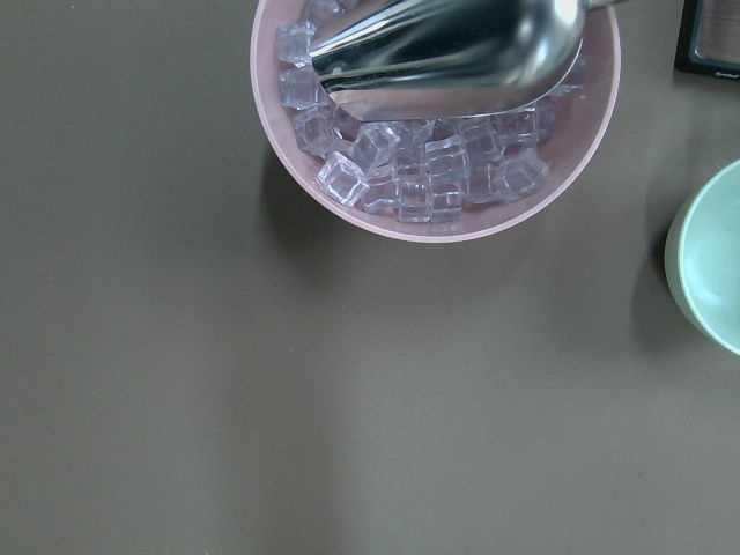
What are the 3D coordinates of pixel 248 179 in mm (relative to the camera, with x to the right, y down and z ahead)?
(-89, -69, 384)

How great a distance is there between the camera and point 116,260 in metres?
0.384

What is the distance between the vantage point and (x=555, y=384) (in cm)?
38.3

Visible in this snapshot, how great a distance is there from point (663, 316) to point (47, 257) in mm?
444

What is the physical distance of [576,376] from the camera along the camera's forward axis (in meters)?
0.383

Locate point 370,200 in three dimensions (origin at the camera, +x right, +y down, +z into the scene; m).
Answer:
(-0.001, -0.047, 0.333)

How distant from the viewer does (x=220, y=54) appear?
0.384m

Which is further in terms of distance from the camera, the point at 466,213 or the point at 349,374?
the point at 349,374

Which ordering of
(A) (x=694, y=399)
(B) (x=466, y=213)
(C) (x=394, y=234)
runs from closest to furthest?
1. (C) (x=394, y=234)
2. (B) (x=466, y=213)
3. (A) (x=694, y=399)

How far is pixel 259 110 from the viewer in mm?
287

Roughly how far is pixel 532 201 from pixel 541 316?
0.375 feet

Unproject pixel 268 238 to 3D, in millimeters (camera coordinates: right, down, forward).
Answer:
(-74, -27, 384)

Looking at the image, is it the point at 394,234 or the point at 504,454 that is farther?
the point at 504,454

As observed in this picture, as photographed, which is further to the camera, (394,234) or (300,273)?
(300,273)

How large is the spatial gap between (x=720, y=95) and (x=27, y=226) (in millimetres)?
508

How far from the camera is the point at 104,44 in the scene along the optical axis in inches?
15.14

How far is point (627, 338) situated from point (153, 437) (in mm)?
348

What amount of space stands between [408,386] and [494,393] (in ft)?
0.202

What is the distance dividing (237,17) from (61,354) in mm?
273

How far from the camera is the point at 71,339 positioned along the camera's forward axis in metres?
0.384

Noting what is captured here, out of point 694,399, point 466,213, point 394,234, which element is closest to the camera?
point 394,234

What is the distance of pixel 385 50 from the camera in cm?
29.8

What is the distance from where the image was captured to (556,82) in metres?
0.293
